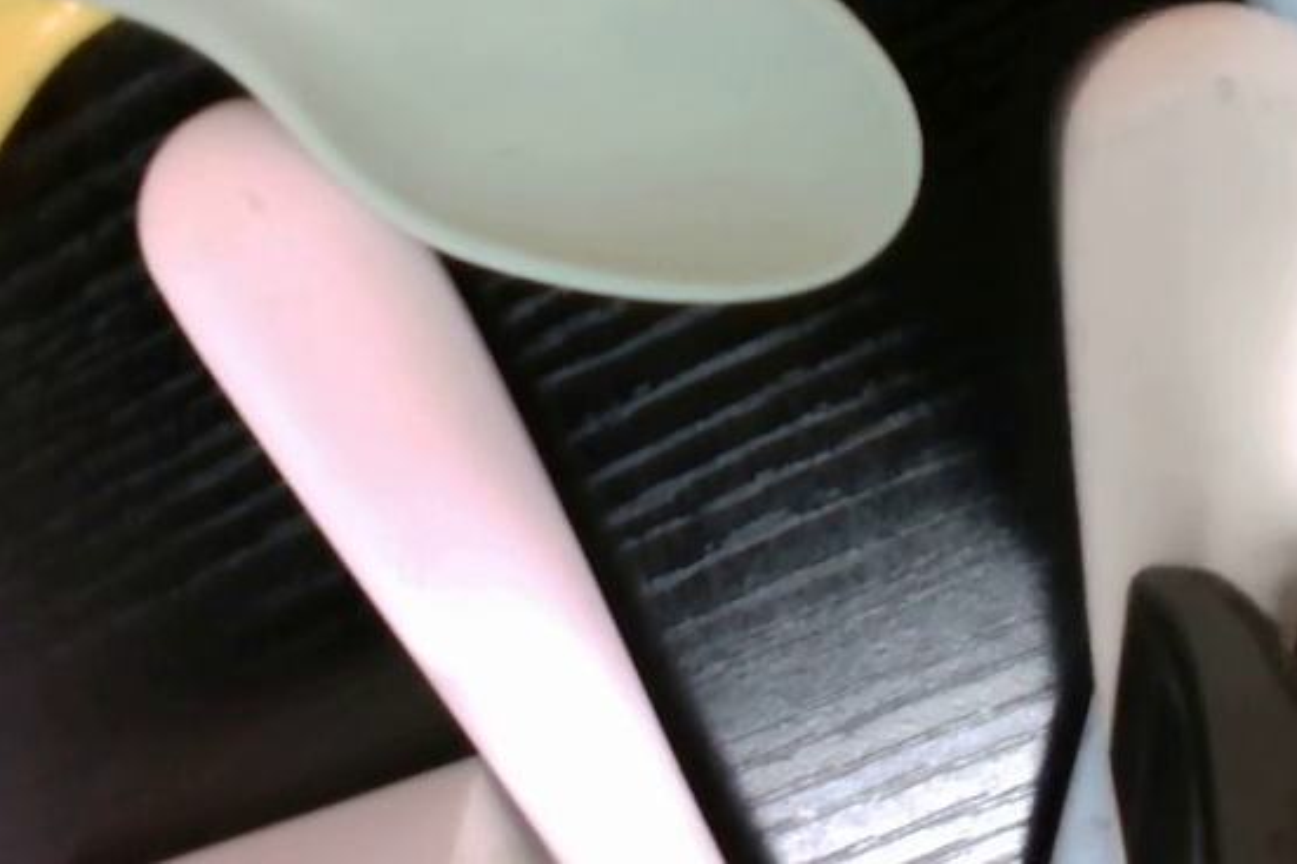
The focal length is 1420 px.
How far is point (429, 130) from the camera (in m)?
0.12
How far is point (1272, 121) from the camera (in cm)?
10.8
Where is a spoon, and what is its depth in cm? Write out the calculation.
Position in the image: (333, 333)
Endpoints: (349, 563), (529, 439)
Span in pixels = √((529 − 349)² + (563 − 439)²) = 219 px
Physical span ≈ 1.9 cm
Distance = focal length × physical span / span in pixels = 1420 × 1.9 / 219 = 12.3 cm
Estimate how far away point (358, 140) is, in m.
0.12
